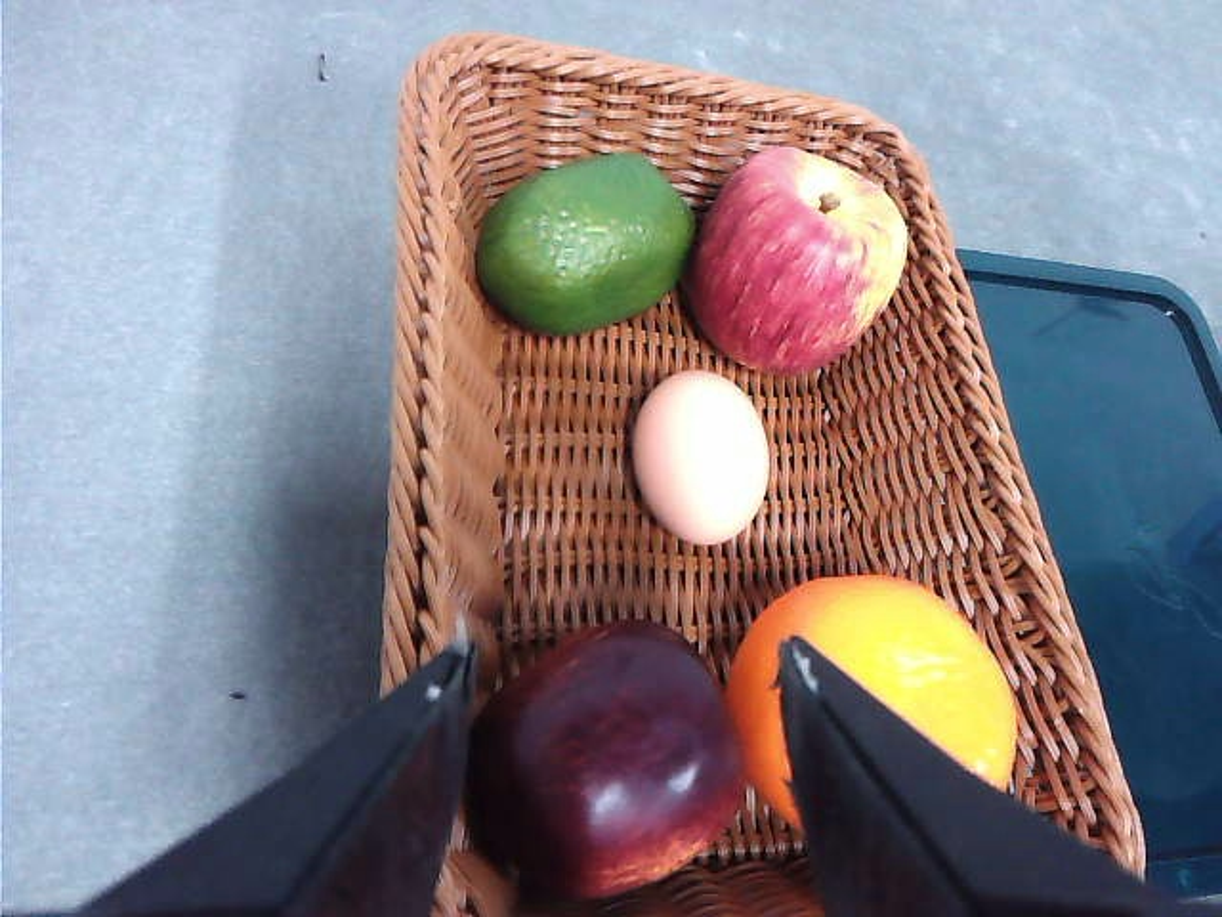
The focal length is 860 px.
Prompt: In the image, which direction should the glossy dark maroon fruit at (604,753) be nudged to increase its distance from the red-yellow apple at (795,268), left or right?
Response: Left

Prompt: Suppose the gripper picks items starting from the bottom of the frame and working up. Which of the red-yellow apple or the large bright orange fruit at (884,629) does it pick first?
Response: The large bright orange fruit

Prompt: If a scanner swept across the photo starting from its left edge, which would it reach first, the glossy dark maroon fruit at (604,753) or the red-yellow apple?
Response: The glossy dark maroon fruit

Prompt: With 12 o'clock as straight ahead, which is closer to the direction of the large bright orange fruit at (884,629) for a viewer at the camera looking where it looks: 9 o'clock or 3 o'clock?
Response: 3 o'clock

